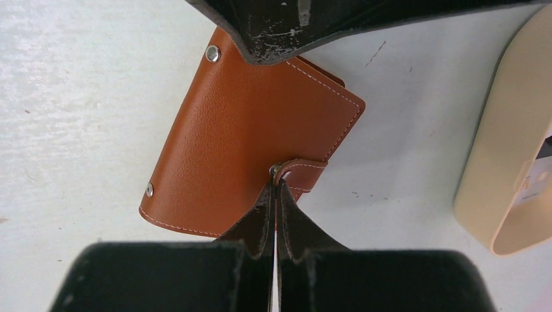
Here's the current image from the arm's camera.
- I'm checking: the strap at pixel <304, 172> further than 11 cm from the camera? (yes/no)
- yes
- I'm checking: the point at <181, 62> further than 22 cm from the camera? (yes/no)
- no
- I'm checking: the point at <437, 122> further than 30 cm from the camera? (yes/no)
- no
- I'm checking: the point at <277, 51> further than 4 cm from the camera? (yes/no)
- yes
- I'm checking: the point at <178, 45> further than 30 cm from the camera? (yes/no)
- no
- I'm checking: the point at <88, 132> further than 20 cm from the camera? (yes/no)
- no
